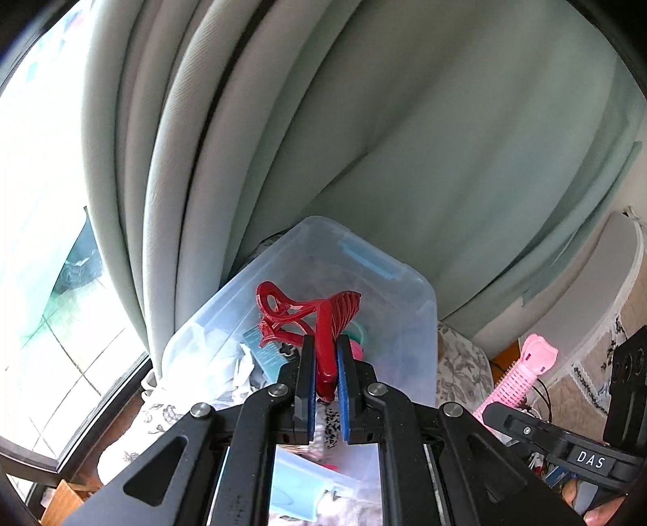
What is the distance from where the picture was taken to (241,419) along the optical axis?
0.065m

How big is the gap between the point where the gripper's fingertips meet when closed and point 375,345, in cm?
25.8

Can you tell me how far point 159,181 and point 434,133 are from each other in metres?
0.353

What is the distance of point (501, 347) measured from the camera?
0.515 meters

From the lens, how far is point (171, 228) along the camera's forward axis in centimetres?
15.9

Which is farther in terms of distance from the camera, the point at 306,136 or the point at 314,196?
the point at 314,196

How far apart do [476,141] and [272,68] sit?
324mm

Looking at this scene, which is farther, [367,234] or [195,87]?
[367,234]

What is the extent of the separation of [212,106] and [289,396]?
0.167 meters

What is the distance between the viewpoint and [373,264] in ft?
1.110

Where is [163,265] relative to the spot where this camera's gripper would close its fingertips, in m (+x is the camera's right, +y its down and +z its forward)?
(-0.133, -0.044, 0.046)

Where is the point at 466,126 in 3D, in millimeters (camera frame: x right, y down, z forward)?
(214, -224, 274)

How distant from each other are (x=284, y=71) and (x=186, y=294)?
0.717 feet

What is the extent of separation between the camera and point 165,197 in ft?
0.447

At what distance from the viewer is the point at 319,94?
10.81 inches

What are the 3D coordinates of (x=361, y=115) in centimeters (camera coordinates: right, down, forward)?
(5.6, -23.4, 30.5)

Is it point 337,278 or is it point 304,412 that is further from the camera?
point 337,278

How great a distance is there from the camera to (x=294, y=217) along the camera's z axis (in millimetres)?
449

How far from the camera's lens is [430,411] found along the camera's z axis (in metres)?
0.073

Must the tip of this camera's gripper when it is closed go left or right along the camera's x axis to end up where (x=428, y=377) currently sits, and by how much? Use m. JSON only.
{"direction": "right", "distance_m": 0.104}

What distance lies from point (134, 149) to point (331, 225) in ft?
0.834

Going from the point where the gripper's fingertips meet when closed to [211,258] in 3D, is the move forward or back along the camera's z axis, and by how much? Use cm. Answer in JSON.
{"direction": "forward", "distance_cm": 10.3}

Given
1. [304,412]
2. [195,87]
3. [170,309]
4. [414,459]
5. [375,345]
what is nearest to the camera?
[414,459]

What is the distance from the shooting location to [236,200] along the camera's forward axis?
22.2 cm

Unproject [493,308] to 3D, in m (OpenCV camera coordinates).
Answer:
(0.401, 0.075, 0.482)

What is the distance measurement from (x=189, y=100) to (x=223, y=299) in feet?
0.474

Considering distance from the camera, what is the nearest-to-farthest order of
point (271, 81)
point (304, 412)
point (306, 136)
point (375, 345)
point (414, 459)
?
point (414, 459)
point (304, 412)
point (271, 81)
point (306, 136)
point (375, 345)
